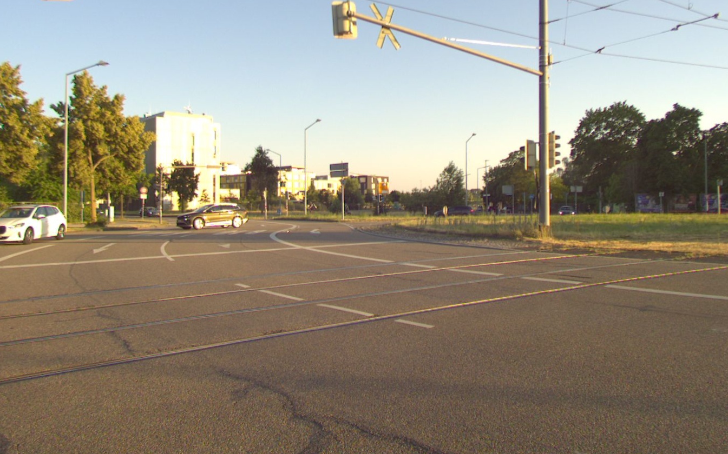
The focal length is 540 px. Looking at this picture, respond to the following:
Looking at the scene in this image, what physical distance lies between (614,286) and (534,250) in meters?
6.30

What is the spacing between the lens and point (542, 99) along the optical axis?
1751 cm

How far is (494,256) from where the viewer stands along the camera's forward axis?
45.1 feet

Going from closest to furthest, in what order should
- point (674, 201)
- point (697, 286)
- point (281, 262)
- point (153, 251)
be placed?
point (697, 286) → point (281, 262) → point (153, 251) → point (674, 201)

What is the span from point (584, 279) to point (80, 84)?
36.7 meters

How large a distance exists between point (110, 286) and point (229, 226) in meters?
25.5

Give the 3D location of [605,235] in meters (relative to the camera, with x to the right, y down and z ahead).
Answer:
(8.38, 0.27, 19.14)

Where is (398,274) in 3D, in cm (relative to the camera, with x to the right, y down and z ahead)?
(66, 87, 1054)

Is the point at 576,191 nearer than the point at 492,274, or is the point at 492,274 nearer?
the point at 492,274

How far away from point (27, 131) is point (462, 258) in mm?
23924

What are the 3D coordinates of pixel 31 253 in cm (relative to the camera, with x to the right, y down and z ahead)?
(-1116, 85, 1784)

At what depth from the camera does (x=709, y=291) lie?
8455mm

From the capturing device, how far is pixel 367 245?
18.4m

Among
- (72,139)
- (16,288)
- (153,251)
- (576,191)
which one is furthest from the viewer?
(576,191)

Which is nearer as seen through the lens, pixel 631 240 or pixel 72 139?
pixel 631 240

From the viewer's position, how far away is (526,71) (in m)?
17.2

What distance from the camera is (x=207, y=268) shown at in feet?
40.5

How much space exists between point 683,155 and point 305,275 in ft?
277

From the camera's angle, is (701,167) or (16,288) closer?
(16,288)

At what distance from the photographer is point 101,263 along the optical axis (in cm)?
1387

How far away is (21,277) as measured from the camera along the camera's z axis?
1117 cm

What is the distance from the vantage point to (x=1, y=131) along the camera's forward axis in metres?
26.7

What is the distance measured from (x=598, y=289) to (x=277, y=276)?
19.1 feet
